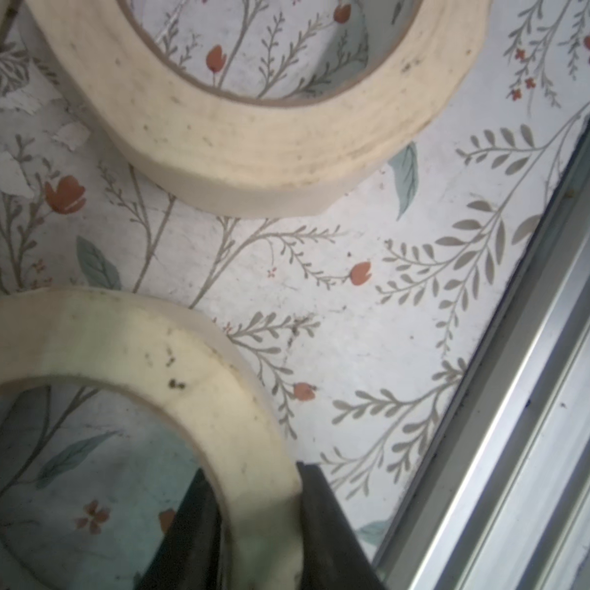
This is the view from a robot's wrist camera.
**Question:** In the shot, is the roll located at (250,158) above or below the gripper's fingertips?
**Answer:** above

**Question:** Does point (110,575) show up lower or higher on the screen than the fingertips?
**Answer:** lower

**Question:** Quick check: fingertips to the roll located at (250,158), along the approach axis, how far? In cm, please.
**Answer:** 2.6

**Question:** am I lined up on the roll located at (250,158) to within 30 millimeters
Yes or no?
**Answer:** no

